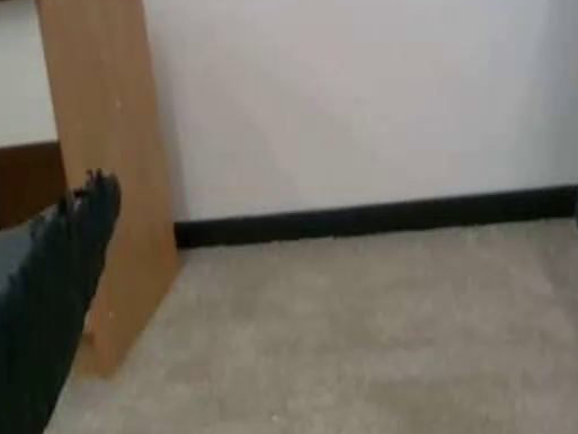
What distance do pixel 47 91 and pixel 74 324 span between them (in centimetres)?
71.5

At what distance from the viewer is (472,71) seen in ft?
3.362

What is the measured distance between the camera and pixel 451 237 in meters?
1.059

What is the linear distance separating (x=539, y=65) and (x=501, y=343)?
45.0 centimetres

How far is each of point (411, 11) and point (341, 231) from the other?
1.157ft

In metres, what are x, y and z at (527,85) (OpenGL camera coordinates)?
(0.450, 0.187, -1.014)

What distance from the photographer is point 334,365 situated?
0.782 metres

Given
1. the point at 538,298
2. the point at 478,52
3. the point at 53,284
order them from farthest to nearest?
1. the point at 478,52
2. the point at 538,298
3. the point at 53,284

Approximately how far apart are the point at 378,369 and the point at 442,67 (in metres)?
0.490

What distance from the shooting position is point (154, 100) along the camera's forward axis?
3.422 feet

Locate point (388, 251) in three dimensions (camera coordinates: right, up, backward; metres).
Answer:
(0.189, -0.050, -1.044)

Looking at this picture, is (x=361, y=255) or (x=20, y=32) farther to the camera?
(x=361, y=255)

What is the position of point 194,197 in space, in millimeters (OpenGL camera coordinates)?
(-200, 31, -1163)

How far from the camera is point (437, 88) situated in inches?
40.98

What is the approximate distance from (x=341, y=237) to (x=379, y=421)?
480mm

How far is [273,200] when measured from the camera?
1.139 meters

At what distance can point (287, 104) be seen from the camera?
109.1 centimetres

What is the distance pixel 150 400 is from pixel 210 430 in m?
0.114

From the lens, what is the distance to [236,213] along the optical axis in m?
1.157

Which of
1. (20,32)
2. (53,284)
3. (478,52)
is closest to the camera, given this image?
(53,284)

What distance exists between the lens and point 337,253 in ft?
3.523

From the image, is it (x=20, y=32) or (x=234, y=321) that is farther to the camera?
(x=234, y=321)

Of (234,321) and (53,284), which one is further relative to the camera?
(234,321)
